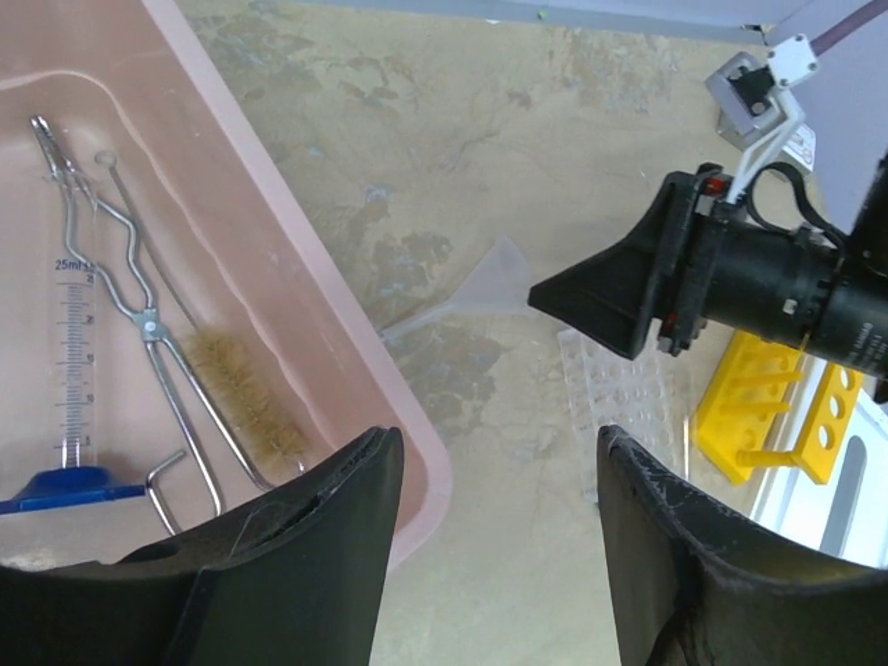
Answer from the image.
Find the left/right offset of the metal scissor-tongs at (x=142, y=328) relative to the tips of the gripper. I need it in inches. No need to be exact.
8 in to the left.
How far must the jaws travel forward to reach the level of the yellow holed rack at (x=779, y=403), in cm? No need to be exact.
Roughly 23 cm.
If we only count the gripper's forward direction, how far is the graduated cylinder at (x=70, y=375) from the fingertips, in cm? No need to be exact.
Roughly 11 cm.
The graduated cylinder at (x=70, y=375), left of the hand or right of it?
Left.
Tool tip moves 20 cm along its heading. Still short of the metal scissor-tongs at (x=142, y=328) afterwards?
Nope.
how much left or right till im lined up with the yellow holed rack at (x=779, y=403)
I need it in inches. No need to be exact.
9 in to the right.
